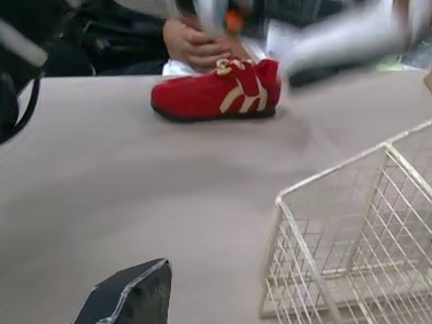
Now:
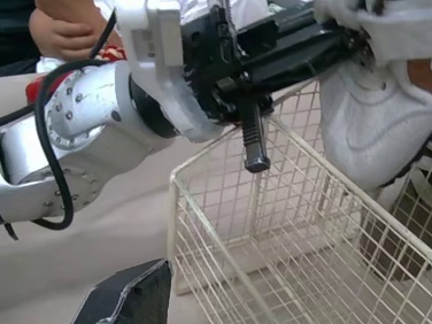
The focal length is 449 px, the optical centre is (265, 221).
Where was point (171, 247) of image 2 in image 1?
[265, 268]
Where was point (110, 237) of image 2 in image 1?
[206, 245]
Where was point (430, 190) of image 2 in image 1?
out of view
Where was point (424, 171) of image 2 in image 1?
out of view
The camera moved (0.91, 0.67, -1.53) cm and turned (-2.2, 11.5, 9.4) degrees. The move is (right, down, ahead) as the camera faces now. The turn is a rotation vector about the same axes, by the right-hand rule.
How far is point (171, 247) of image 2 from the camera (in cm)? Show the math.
In image 1: (265, 268)
Lens distortion: small
Without the rotation = (265, 268) rotated by (2.2, -11.5, -9.4) degrees = (181, 258)
Shift in y = 258 - 247 = 11 px
Pixels from centre = 258 - 221 = 37 px
Depth = (focal length * move down - pixels from centre * move ahead) / shift = (449 * 0.67 - 37 * (-1.53)) / 11 = (300.83 - (-56.61)) / 11 = 357.44 / 11 = 32.5 cm
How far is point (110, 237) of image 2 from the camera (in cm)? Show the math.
In image 1: (206, 245)
Lens distortion: small
Without the rotation = (206, 245) rotated by (2.2, -11.5, -9.4) degrees = (115, 246)
Shift in y = 246 - 237 = 9 px, too small to triangulate
Depth by eye ≈ 36.9 cm
